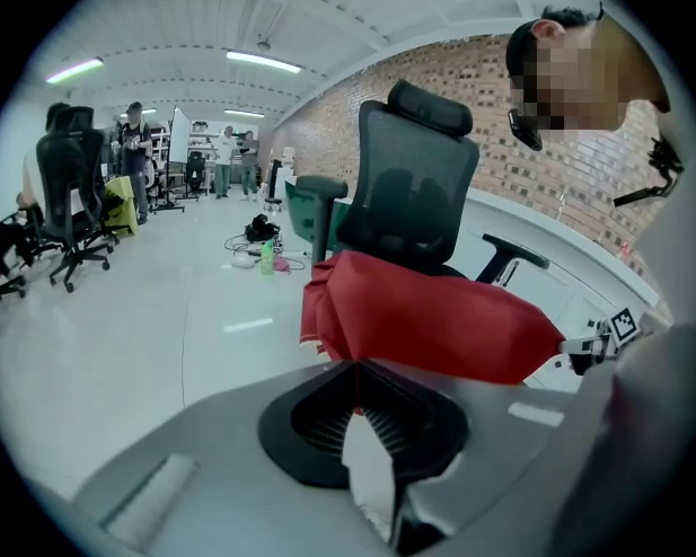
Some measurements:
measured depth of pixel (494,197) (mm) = 520
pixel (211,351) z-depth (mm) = 518
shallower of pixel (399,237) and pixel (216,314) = pixel (399,237)
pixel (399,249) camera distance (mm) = 606
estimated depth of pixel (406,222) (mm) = 569
